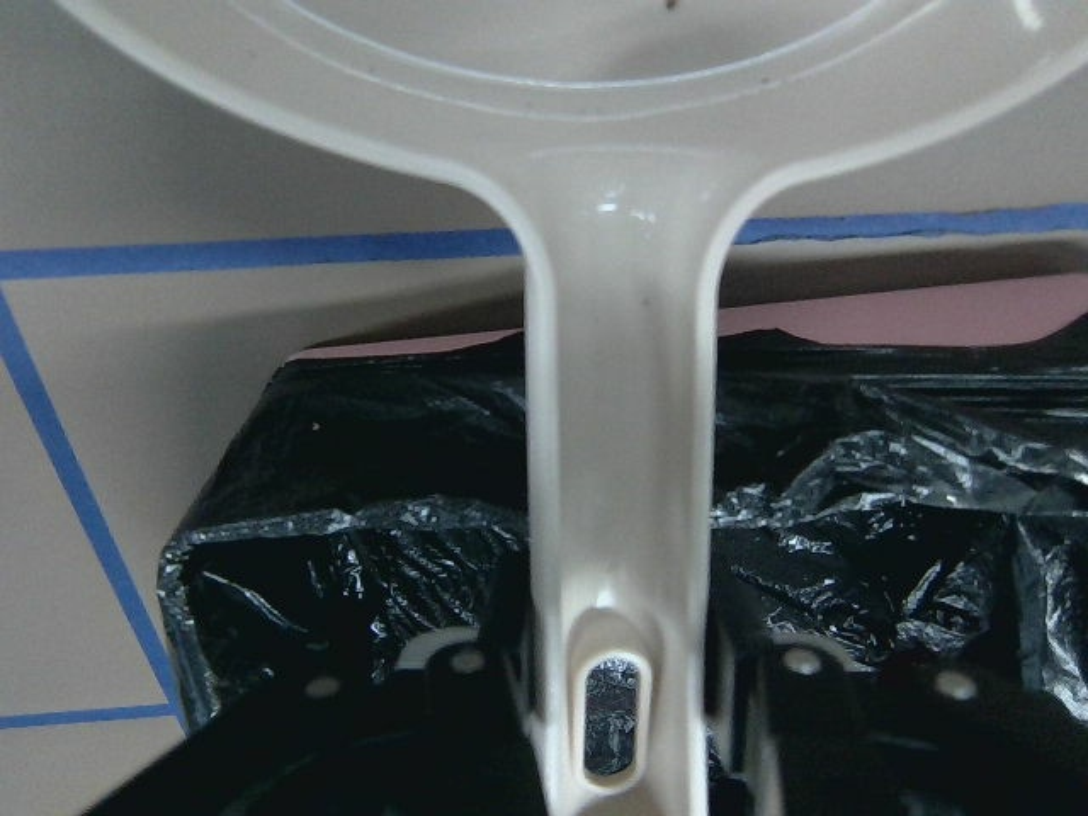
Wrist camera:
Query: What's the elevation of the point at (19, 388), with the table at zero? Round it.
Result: 0.00m.
